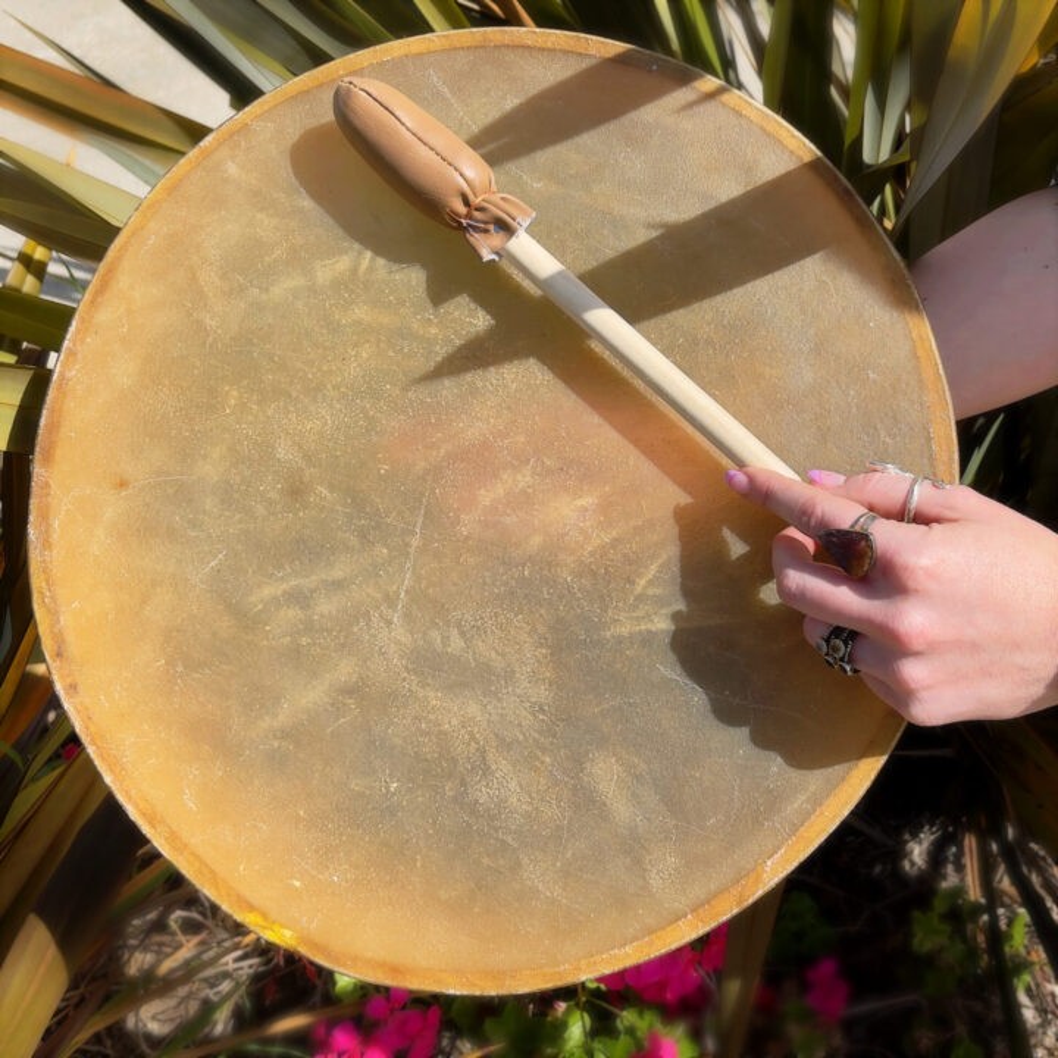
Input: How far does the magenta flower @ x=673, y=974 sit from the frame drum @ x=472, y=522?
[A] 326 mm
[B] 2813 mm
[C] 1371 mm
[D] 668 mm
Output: A
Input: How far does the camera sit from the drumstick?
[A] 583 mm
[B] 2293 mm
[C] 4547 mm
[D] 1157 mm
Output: A
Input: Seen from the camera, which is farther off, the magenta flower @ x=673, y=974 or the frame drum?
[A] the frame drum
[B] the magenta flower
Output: B
